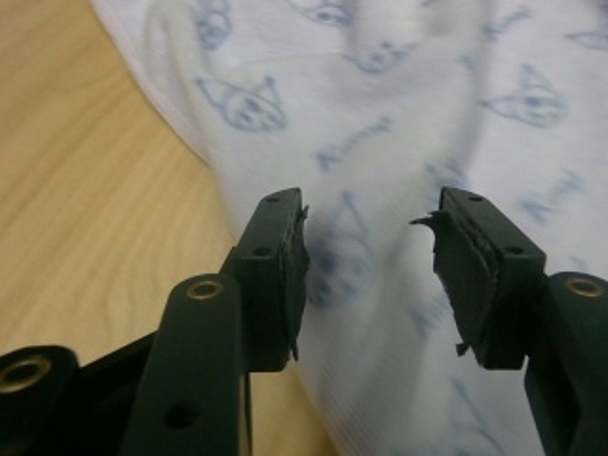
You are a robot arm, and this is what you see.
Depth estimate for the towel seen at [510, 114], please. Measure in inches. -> about 5.7in
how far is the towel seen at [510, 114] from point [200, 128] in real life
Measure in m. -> about 0.112m
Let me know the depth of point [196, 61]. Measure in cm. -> about 16.8cm
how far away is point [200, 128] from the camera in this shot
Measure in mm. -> about 151mm
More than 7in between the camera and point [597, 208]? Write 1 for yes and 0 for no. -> 0
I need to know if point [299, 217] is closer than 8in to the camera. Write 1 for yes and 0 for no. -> 1
